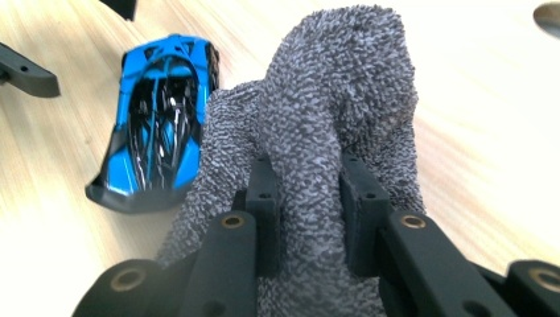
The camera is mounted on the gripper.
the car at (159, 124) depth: 174 mm
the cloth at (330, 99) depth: 80 mm
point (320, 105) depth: 77 mm
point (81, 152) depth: 203 mm
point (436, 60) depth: 224 mm
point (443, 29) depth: 238 mm
